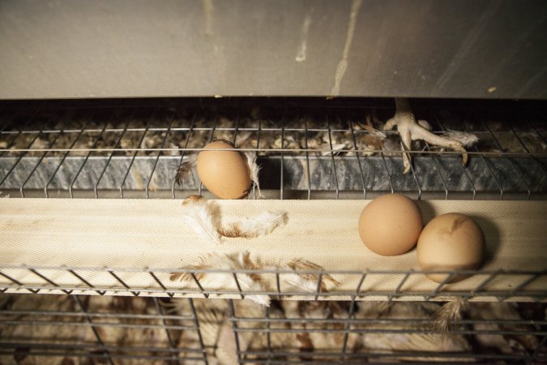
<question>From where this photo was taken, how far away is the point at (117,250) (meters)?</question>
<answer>0.326 m</answer>
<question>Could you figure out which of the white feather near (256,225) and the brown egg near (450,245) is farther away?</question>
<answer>the white feather</answer>
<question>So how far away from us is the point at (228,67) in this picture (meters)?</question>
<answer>0.298 m</answer>
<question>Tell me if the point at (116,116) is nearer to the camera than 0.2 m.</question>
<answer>no</answer>
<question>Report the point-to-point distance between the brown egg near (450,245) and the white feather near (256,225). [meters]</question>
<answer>0.155 m</answer>
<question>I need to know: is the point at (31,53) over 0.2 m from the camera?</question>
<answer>yes</answer>
